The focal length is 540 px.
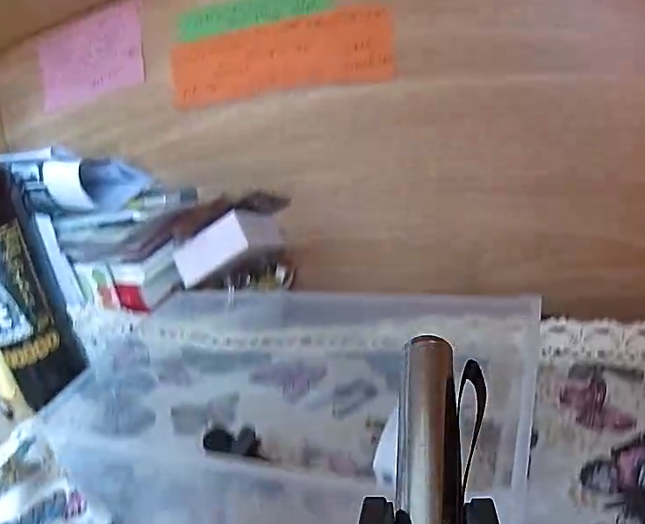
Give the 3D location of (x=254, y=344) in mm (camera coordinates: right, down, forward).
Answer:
(-54, 64, 428)

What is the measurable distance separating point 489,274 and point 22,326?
1.304 ft

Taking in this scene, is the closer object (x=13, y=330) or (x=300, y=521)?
(x=300, y=521)

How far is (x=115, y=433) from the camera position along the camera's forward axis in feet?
1.187

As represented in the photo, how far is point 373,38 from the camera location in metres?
0.413

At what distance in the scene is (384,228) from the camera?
1.541ft

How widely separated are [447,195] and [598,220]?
125 mm

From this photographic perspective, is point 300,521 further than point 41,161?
No

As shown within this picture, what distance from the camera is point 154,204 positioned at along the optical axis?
1.528 ft

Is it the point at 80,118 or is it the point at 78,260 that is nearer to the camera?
the point at 78,260

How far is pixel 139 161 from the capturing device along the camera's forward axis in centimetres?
53.1

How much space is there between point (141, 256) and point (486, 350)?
0.287m

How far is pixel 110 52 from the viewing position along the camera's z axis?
1.615 feet

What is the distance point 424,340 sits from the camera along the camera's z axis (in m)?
0.153

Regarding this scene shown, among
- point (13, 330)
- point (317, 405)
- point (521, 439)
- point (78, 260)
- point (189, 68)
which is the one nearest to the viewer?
point (521, 439)

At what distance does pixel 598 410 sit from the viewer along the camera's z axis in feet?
0.969

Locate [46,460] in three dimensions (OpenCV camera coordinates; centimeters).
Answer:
(-21.3, 13.2, 35.0)

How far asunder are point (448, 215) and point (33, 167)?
14.00 inches

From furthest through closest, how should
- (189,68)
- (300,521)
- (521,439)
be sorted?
(189,68)
(521,439)
(300,521)

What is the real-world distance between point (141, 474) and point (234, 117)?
324 millimetres

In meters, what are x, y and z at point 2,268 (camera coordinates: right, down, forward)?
(-0.259, -0.010, 0.384)

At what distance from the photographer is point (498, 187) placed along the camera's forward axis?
1.384 ft

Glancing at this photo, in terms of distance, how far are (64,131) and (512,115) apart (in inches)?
17.99
